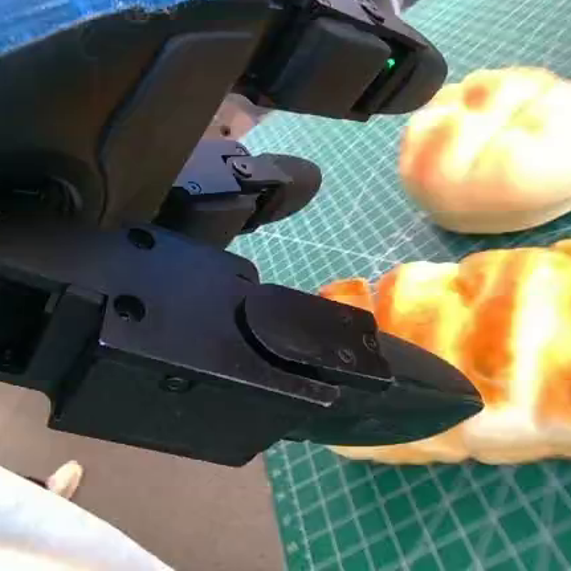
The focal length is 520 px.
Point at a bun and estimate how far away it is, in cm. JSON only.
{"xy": [504, 147], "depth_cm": 19.4}
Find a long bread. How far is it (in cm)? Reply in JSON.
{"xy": [525, 333], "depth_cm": 13.4}
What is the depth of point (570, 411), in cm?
12.7
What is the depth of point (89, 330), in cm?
6.4
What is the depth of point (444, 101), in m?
0.225
